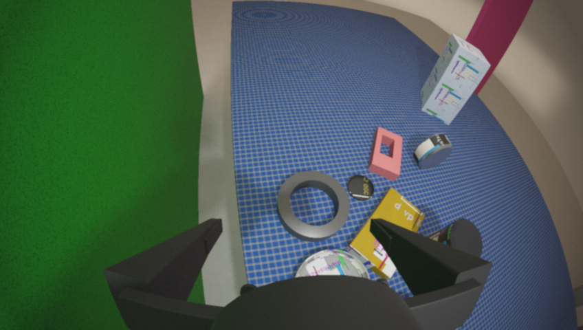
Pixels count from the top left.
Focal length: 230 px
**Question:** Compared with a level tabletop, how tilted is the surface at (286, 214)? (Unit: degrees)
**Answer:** 0°.

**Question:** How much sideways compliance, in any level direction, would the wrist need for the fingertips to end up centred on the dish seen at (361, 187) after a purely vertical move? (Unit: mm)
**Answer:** 192 millimetres.

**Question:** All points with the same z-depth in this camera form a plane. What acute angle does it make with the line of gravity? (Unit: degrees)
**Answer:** 55°.

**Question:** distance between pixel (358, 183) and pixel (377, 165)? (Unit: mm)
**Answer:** 49 millimetres.

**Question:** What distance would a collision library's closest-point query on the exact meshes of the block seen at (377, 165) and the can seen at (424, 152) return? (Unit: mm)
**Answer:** 26 millimetres.

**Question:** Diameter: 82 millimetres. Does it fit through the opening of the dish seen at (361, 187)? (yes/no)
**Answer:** No.

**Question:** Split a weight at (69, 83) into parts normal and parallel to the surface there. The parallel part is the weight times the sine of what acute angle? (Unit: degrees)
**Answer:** 90°.

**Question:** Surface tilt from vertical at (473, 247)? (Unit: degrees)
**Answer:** 90°.

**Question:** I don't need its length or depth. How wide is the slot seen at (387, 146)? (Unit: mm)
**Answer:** 29 millimetres.

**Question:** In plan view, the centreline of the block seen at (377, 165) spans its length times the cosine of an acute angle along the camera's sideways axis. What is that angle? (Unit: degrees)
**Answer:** 68°.

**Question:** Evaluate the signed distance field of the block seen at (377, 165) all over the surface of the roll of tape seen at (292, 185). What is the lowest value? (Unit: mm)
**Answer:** 82 millimetres.

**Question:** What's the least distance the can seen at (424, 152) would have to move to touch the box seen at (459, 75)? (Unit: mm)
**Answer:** 168 millimetres.

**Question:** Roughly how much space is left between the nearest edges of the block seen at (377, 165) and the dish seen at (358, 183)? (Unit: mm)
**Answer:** 24 millimetres.

